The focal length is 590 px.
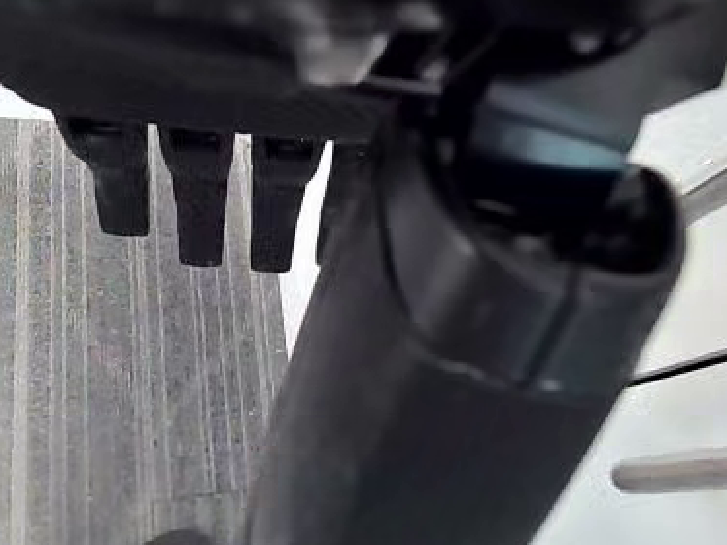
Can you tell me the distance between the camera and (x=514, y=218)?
5.7cm

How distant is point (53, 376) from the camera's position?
612mm

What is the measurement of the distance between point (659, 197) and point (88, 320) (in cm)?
67.8

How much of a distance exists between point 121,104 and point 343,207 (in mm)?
34

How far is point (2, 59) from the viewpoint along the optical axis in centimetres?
5.9

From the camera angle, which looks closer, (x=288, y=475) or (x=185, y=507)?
(x=288, y=475)

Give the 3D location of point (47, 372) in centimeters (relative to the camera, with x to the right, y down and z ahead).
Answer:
(-34.4, 10.8, 61.2)

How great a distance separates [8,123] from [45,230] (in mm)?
151

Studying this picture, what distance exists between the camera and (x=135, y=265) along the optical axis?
68.3 centimetres

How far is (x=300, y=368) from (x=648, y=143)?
13.8 cm

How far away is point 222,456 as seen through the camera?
638 mm

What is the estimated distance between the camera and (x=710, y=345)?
0.159 meters

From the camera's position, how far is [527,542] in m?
0.067

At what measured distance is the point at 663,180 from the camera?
6.3cm

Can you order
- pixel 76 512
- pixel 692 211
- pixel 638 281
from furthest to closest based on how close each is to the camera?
pixel 76 512
pixel 692 211
pixel 638 281

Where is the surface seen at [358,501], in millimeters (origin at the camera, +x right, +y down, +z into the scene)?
(-1, 24, 62)

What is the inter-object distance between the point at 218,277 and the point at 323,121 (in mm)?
663

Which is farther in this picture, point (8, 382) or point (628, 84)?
point (8, 382)

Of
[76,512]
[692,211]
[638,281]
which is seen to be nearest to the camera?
[638,281]

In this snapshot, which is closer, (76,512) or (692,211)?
(692,211)

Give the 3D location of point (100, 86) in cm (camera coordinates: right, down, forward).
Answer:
(-3.1, -2.2, 6.6)

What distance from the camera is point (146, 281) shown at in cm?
68.0
